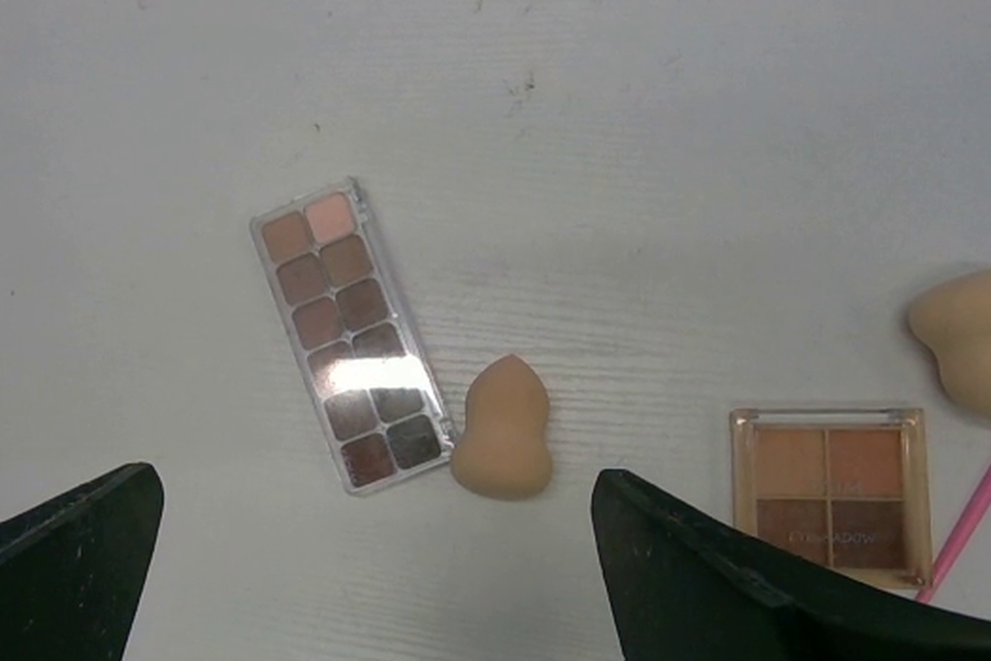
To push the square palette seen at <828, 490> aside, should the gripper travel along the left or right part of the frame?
right
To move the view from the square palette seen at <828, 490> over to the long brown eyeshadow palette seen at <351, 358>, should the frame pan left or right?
left
